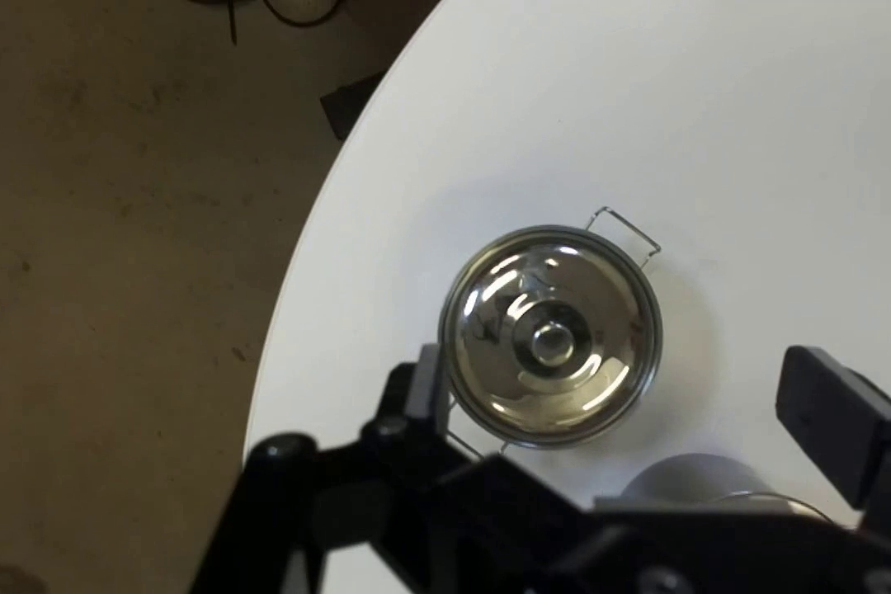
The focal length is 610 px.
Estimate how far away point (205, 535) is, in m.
1.075
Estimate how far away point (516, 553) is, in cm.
8.1
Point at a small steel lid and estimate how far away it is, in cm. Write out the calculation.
Pixel: (550, 327)
Edge pixels: (527, 229), (577, 442)
Size in the image = √((577 − 527)² + (442 − 229)²) = 219 px
True size ≈ 9.9 cm
Distance = focal length × true size / size in the image = 610 × 9.9 / 219 = 27.6 cm
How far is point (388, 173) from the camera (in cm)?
30.9
